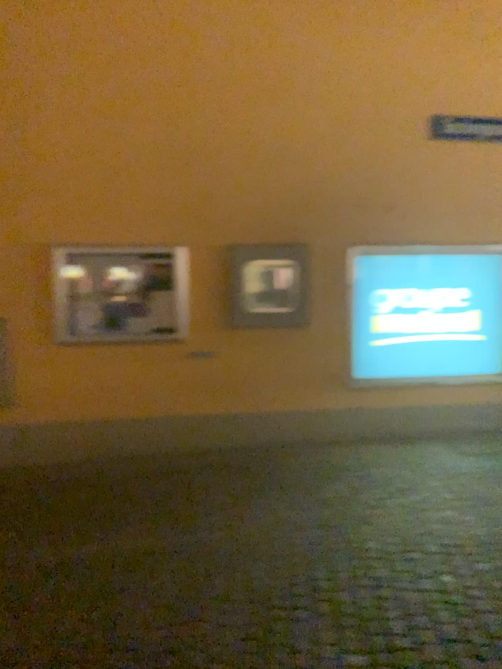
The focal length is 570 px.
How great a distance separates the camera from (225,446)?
16.0ft

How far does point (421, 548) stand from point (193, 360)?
243 centimetres

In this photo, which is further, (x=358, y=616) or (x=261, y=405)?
(x=261, y=405)

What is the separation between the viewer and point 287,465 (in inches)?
177

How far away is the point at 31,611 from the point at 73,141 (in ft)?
11.2

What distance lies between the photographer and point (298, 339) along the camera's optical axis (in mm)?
4973

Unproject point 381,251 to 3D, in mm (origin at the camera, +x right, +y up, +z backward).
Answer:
(1161, 673, -4984)

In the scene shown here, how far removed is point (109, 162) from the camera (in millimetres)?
4598

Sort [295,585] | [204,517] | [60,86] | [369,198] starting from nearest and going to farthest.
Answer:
[295,585] → [204,517] → [60,86] → [369,198]

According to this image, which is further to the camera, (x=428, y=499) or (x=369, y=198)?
(x=369, y=198)

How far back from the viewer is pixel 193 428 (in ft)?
16.1

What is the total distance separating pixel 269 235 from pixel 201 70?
1445 millimetres

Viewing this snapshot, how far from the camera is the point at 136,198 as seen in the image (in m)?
4.66

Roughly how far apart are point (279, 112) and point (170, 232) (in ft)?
4.50

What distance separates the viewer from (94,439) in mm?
4793

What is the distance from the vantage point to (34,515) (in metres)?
3.75

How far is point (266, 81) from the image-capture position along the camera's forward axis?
472 centimetres

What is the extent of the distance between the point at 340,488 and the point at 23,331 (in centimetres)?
279

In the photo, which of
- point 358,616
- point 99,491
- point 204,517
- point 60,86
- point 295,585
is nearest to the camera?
point 358,616

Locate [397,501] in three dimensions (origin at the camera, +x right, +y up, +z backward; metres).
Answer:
(0.98, -1.16, -3.77)

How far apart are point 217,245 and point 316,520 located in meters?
2.38

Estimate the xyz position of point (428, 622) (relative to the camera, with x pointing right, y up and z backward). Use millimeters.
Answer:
(789, -1302, -2496)

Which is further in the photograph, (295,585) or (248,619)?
(295,585)
